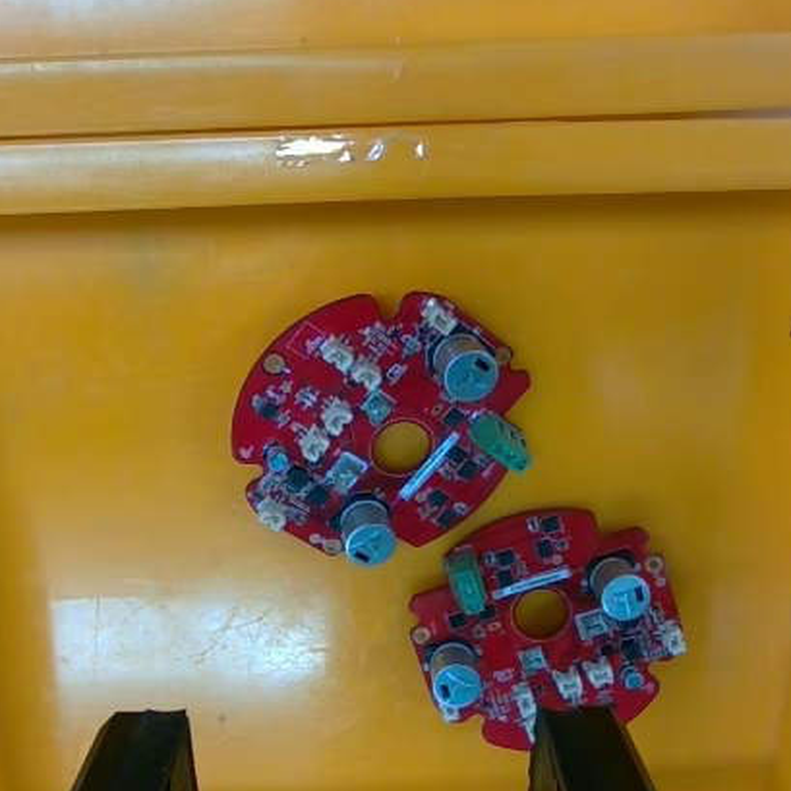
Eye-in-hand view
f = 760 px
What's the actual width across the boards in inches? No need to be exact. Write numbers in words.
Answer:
Four inches.
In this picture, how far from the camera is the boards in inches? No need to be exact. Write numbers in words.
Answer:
Nine inches.
